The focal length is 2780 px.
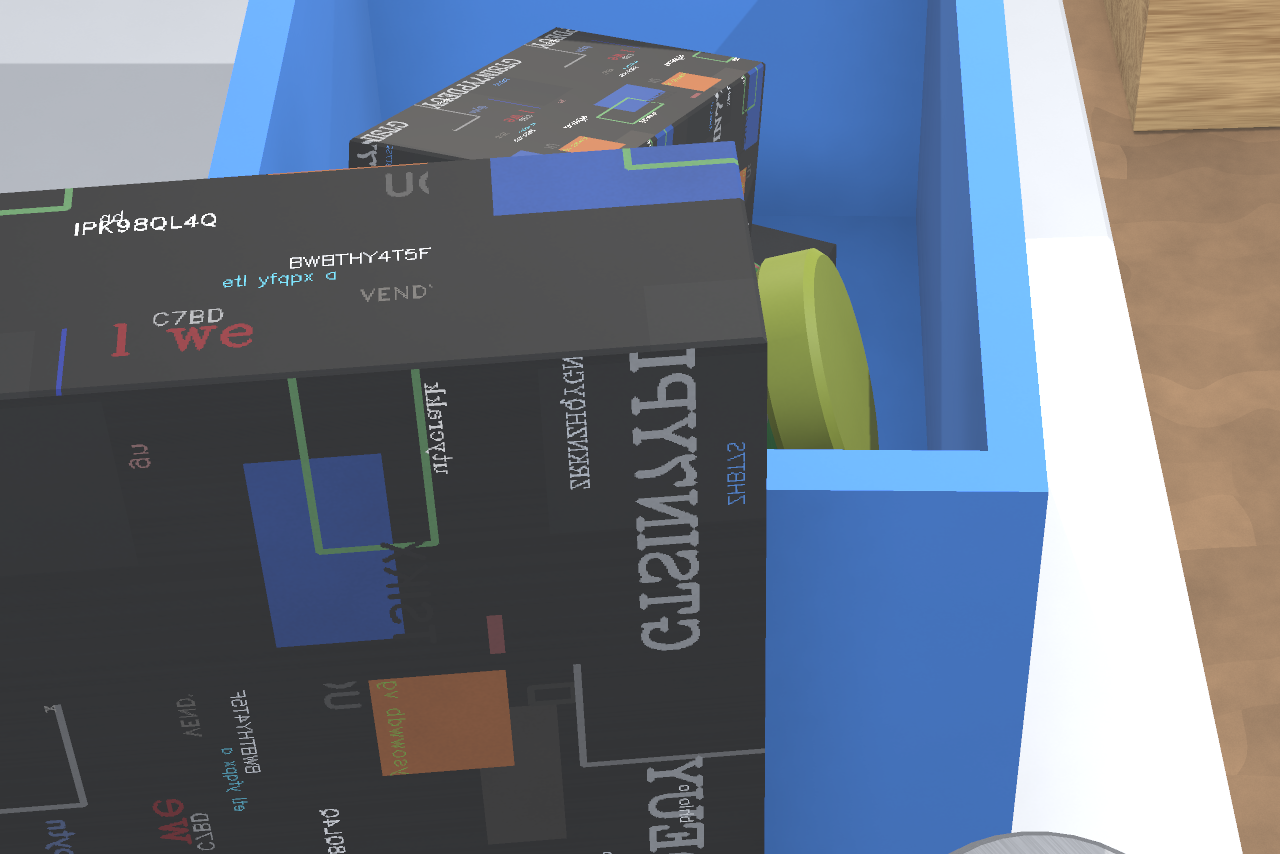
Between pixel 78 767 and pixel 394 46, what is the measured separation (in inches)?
15.19

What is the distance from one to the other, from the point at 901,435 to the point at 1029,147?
0.152m

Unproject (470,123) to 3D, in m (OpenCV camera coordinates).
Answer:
(-0.044, -0.079, 0.721)

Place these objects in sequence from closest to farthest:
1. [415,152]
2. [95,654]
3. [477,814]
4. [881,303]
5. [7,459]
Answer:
1. [7,459]
2. [95,654]
3. [477,814]
4. [415,152]
5. [881,303]

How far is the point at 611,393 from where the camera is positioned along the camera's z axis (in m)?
0.490

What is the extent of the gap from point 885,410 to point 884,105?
0.103 metres

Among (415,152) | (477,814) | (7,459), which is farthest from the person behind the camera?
(415,152)

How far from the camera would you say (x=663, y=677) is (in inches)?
21.45

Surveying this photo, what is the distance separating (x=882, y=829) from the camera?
692 millimetres

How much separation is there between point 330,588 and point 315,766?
5.3cm

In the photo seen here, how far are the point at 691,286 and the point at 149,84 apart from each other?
0.543m

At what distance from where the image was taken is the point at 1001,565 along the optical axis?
2.041ft

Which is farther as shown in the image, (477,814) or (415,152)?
(415,152)

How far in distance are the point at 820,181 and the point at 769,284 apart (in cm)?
28.1

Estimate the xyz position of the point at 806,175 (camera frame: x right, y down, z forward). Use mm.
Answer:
(55, -83, 916)

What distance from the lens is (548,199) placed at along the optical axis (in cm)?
51.2

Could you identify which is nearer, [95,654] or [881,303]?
[95,654]

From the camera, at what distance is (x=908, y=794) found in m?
0.682

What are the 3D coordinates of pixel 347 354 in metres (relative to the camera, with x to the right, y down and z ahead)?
(-0.051, -0.013, 0.484)

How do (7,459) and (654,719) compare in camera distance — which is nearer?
(7,459)

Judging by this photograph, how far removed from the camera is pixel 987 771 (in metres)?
0.674

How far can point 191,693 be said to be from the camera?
1.762ft

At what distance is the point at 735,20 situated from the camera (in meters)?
0.873
